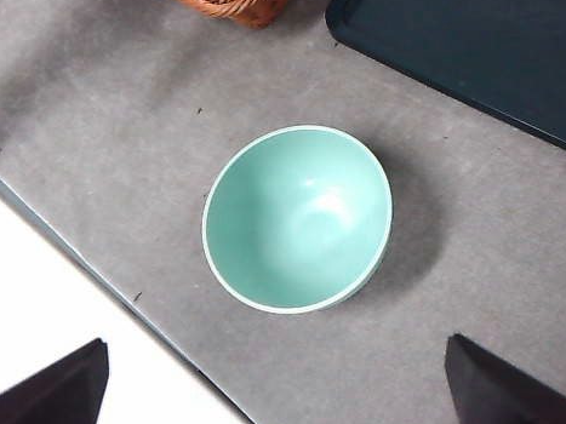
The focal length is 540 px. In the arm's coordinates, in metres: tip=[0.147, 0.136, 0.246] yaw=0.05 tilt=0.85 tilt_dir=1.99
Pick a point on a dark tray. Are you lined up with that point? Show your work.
Dark tray: pixel (530, 27)
Spot straight below the gripper: (423, 421)
Offset right in the picture ≈ 0.096 m
Offset up in the picture ≈ 0.253 m
Picture right, in the arm's axes = (cos(yaw), sin(yaw)) = (cos(0.05), sin(0.05)) = (0.999, 0.050)
Picture up, in the arm's axes = (-sin(yaw), cos(yaw)) = (-0.050, 0.999)
Move = offset right · picture right + offset up · picture up = 0.096 · (0.999, 0.050) + 0.253 · (-0.050, 0.999) = (0.083, 0.258) m
Goal = tip + move = (0.147, 0.136) + (0.083, 0.258) = (0.230, 0.394) m
Distance to move = √(0.083² + 0.258²) = 0.271 m
Lined up (within 0.02 m)? 0.271 ≥ 0.02, so no
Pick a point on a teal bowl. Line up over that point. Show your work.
Teal bowl: pixel (298, 206)
Spot straight below the gripper: (423, 421)
Offset right in the picture ≈ -0.072 m
Offset up in the picture ≈ 0.143 m
Picture right, in the arm's axes = (cos(yaw), sin(yaw)) = (cos(0.05), sin(0.05)) = (0.999, 0.050)
Picture up, in the arm's axes = (-sin(yaw), cos(yaw)) = (-0.050, 0.999)
Move = offset right · picture right + offset up · picture up = -0.072 · (0.999, 0.050) + 0.143 · (-0.050, 0.999) = (-0.079, 0.139) m
Goal = tip + move = (0.147, 0.136) + (-0.079, 0.139) = (0.068, 0.275) m
Distance to move = √((-0.079)² + 0.139²) = 0.160 m
Lined up before moving (within 0.02 m)? 0.160 ≥ 0.02, so no
